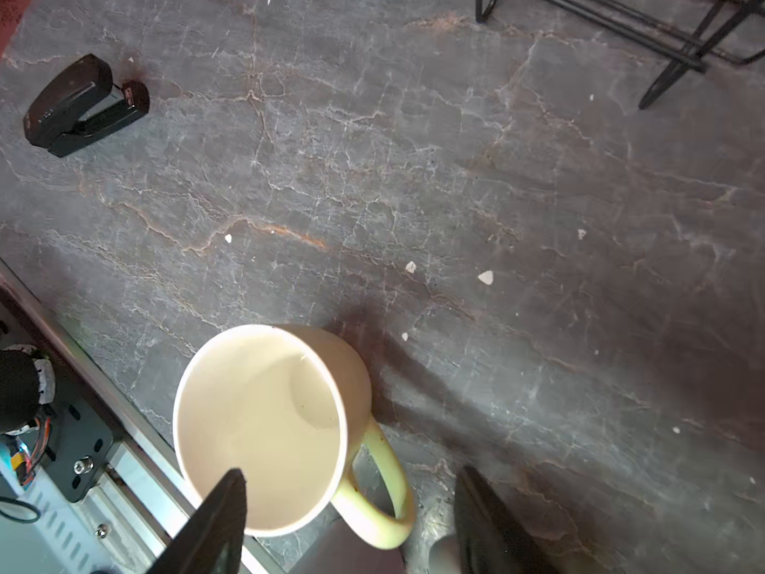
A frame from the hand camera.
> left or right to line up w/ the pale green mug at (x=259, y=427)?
Left.
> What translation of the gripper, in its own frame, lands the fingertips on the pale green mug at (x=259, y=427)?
Left 5.1 cm; down 7.3 cm; forward 9.0 cm.
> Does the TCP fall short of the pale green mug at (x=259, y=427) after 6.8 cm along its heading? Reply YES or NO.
YES.
